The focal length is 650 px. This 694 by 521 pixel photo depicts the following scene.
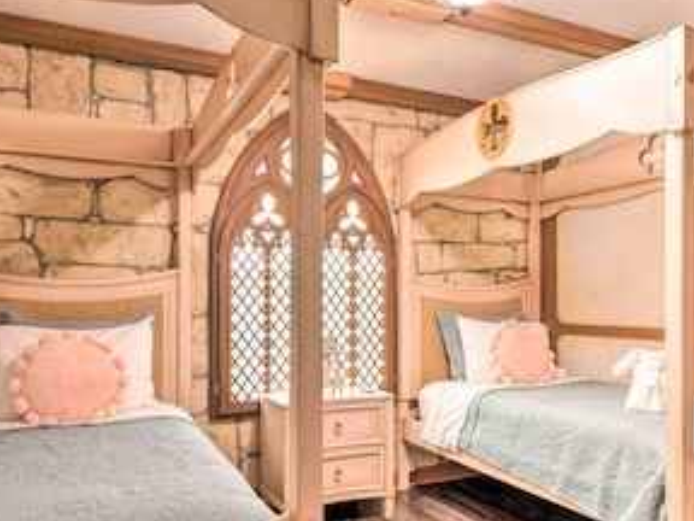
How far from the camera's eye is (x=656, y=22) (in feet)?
10.2

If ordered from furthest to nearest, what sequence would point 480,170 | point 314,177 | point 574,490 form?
point 480,170 → point 574,490 → point 314,177

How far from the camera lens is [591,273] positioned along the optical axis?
4.13 meters

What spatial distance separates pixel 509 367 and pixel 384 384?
0.79 metres

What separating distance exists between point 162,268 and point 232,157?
0.73m

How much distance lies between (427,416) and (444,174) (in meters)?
1.41

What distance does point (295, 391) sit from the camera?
4.99ft

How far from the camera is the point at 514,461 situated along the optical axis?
304 centimetres

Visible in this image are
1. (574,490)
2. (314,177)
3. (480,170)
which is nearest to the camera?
(314,177)

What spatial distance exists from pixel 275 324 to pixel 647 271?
221 cm

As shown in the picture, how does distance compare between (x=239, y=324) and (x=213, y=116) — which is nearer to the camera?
(x=213, y=116)

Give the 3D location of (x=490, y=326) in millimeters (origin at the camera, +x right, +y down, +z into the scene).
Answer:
(925, 426, 3993)

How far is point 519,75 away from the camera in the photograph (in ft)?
13.0

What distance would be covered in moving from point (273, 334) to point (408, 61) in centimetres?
172

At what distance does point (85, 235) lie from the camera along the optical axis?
11.2ft

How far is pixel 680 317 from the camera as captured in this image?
2.09m

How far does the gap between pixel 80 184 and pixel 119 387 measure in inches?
44.6

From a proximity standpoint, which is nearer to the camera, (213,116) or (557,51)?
(213,116)

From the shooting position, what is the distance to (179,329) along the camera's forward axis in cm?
341

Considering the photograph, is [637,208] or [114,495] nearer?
[114,495]

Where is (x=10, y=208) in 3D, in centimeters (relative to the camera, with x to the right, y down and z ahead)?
(-154, -23, 328)

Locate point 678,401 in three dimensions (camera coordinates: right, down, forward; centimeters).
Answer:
(114, 48, 207)

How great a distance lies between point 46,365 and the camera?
2.76 m
